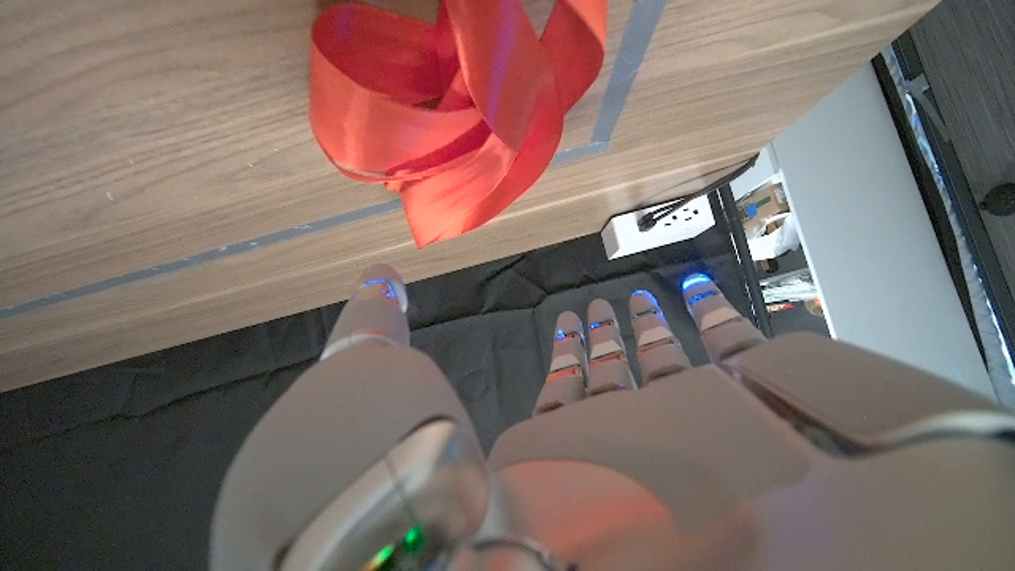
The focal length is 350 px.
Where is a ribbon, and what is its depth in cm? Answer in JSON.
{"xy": [452, 118], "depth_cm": 16.5}
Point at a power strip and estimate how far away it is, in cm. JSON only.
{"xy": [663, 222], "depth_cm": 49.7}
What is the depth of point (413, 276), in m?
0.538
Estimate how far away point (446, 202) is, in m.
0.228
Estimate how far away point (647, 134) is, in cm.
30.1
